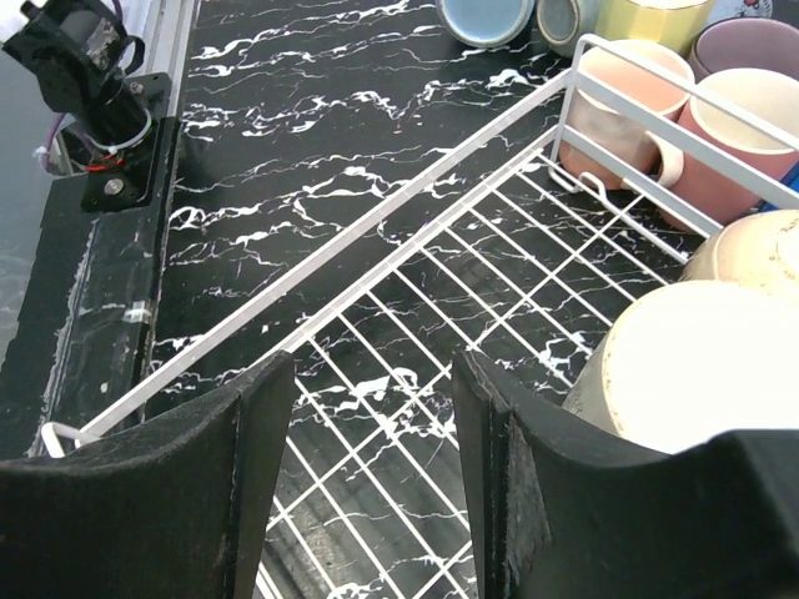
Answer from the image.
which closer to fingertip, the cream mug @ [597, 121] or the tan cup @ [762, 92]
cream mug

